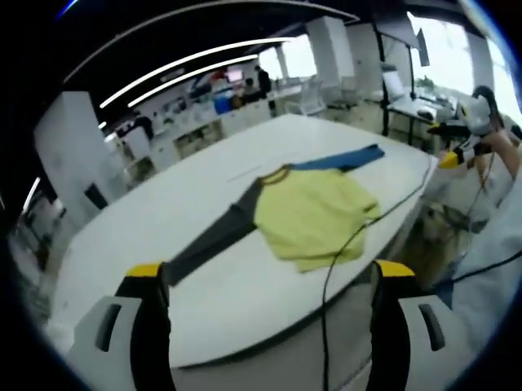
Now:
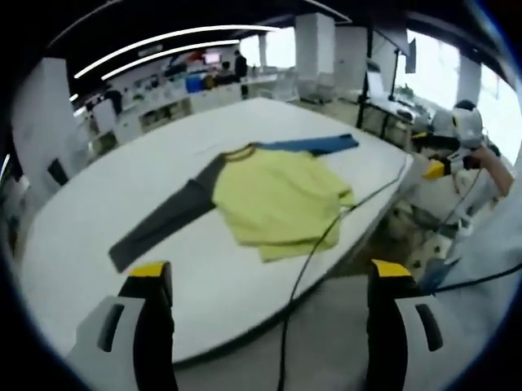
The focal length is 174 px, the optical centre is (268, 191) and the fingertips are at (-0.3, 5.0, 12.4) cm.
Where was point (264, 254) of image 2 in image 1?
[299, 267]
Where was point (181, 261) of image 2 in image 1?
[225, 277]
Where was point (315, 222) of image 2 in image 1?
[343, 236]
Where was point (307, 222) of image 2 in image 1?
[336, 237]
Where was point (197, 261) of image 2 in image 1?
[241, 276]
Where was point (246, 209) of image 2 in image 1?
[283, 229]
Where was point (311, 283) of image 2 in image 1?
[339, 289]
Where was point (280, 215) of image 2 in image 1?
[313, 232]
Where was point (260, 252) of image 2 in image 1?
[296, 265]
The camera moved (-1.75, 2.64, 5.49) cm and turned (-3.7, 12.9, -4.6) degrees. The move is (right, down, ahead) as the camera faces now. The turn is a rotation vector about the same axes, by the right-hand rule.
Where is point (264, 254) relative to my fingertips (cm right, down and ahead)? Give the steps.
Match in image 1: (299, 267)
Lens distortion: too large to triangulate
Depth ~ 30.3 cm
Right of the camera ~ -0.7 cm
Down from the camera ~ 11.6 cm
From the fingertips = (right, down, depth) - fingertips = (-0.7, 11.6, 30.3) - (-0.3, 5.0, 12.4) = (-0.4, 6.6, 17.9) cm
If I closed now, would that point be between the fingertips? no
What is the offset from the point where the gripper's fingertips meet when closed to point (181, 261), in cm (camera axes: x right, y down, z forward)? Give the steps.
Match in image 1: (225, 277)
Lens distortion: too large to triangulate
Depth ~ 29.1 cm
Right of the camera ~ -17.1 cm
Down from the camera ~ 13.8 cm
From the fingertips = (right, down, depth) - fingertips = (-17.1, 13.8, 29.1) - (-0.3, 5.0, 12.4) = (-16.8, 8.8, 16.7) cm
If I closed now, would that point be between the fingertips? no
